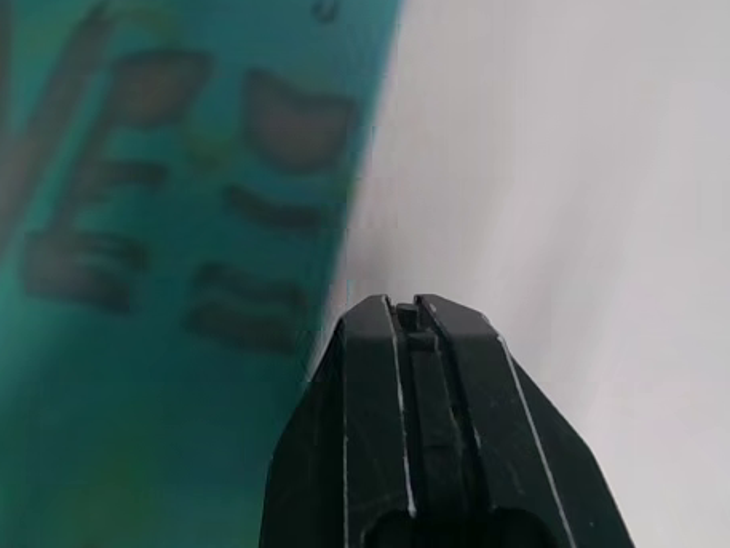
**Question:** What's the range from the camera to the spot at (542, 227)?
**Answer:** approximately 13.9 cm

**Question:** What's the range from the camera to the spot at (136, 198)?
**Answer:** approximately 9.8 cm

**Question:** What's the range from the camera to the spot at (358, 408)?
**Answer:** approximately 6.5 cm

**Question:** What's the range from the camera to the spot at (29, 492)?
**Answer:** approximately 8.6 cm

